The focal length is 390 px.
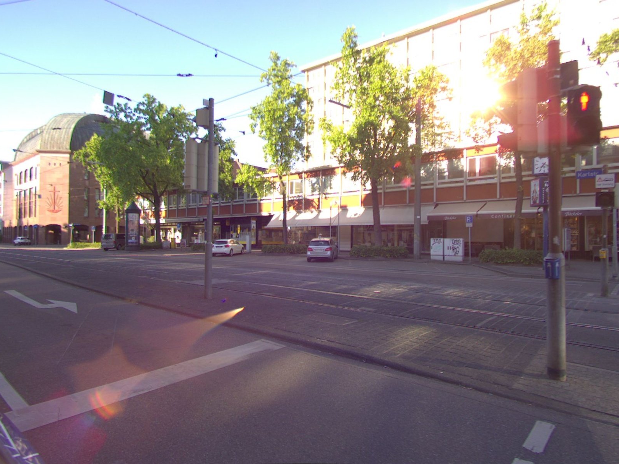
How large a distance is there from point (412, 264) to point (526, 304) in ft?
54.8

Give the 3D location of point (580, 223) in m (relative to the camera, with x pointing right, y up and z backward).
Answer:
(17.56, 0.56, -25.21)

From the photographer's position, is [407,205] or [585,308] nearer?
[585,308]

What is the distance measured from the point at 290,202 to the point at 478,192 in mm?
18540

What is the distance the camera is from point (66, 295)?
10.2 m

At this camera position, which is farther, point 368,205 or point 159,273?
point 368,205

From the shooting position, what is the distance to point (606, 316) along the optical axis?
7.35 metres

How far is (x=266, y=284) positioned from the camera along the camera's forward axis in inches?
482

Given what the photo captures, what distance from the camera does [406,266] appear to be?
80.8 feet

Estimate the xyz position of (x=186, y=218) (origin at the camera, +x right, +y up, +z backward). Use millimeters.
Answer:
(-16311, 1783, -50863)

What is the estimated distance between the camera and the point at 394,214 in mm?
31742

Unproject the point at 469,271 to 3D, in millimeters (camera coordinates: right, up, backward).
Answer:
(8668, -2083, -20984)

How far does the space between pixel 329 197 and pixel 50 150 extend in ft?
189

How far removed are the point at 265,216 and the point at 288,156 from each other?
32.5 feet

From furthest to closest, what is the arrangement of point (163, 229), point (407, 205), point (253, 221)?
1. point (163, 229)
2. point (253, 221)
3. point (407, 205)

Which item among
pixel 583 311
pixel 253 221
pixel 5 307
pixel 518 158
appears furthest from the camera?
pixel 253 221

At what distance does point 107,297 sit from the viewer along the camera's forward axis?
932cm

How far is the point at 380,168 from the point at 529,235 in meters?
15.8

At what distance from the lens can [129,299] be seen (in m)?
8.89

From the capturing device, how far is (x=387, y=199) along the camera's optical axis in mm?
32242

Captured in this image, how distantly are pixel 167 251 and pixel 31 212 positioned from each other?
43876 mm

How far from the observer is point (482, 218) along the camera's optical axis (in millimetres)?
25211

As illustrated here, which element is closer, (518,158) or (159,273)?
(159,273)
